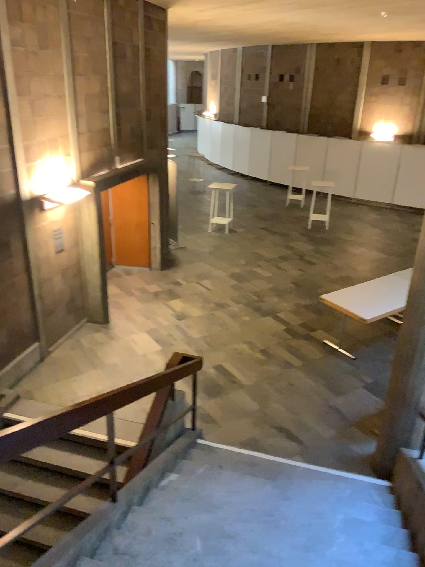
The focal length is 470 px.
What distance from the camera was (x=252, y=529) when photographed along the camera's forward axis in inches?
121

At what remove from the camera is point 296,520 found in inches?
132

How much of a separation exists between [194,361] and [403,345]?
1.89 metres

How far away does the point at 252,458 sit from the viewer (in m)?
4.48

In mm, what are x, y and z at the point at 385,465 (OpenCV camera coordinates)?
(1663, 1799, 4484)

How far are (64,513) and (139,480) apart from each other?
0.78m

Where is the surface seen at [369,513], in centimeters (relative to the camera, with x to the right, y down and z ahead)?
(122, 182, 361)

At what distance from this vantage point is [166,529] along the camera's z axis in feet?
9.52

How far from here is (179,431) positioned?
15.2 ft

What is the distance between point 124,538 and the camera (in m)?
2.73

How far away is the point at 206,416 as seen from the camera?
4.99m

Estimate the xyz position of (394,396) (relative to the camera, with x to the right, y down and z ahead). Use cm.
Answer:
(169, 110, 434)

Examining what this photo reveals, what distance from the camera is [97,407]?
8.52 feet

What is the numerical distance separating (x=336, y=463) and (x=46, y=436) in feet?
11.8

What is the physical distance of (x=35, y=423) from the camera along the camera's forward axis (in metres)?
2.08
